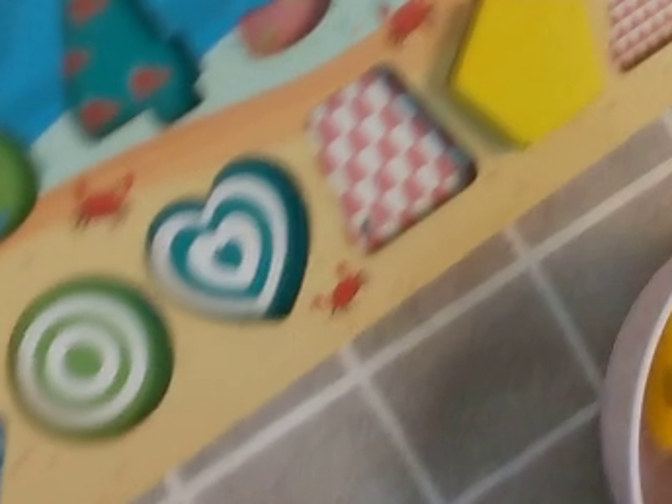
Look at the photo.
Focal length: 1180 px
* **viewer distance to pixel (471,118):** 274 mm
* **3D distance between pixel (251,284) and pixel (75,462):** 54 mm
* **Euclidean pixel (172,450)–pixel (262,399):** 23 mm
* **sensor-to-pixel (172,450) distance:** 266 mm
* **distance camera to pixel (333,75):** 270 mm
